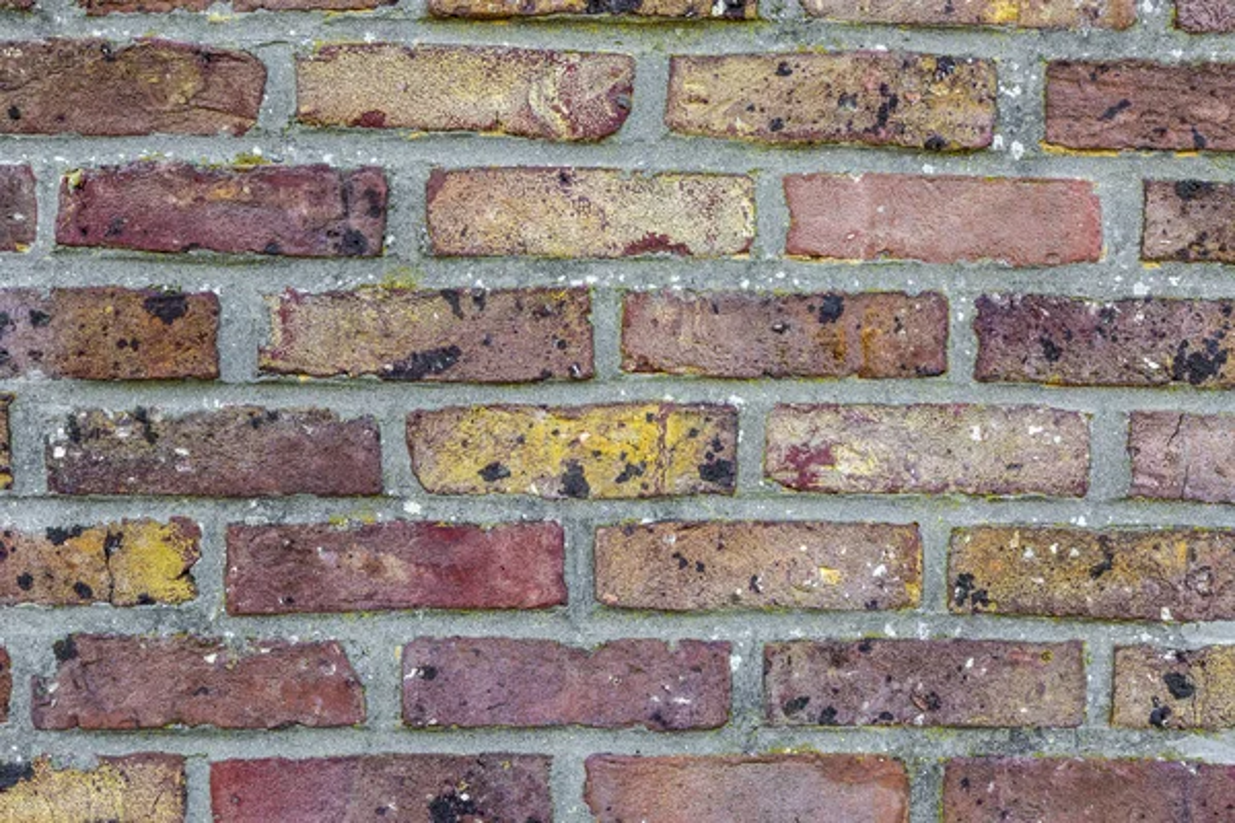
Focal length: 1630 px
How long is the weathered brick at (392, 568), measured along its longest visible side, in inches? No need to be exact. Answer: 8 inches
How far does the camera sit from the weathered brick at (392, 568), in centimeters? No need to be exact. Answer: 103 centimeters
